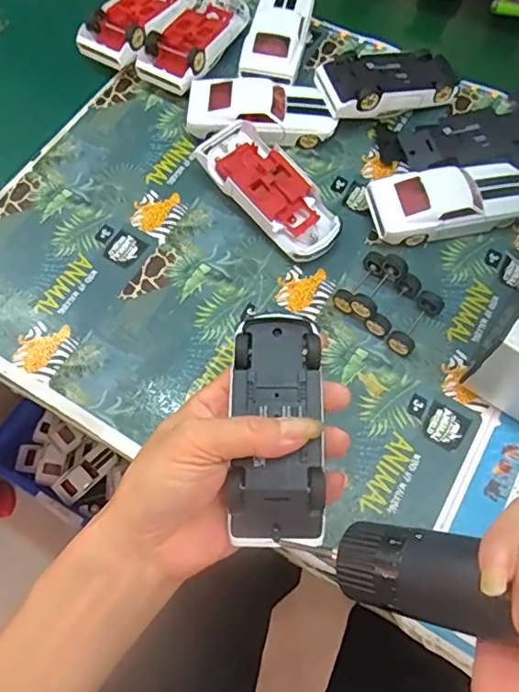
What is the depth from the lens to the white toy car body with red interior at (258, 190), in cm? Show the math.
Opposite edges: (214, 133), (330, 248)
True span across the view ≈ 13.2 cm
Span in the image = √((330 − 214)² + (248 − 133)²) = 163 px
Focal length ≈ 550 px
Depth = focal length × true span / span in the image = 550 × 13.2 / 163 = 44.5 cm
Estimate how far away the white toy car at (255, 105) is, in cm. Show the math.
Opposite edges: (187, 106), (337, 120)
True span across the view ≈ 13.1 cm
Span in the image = √((337 − 187)² + (120 − 106)²) = 151 px
Depth = focal length × true span / span in the image = 550 × 13.1 / 151 = 47.7 cm
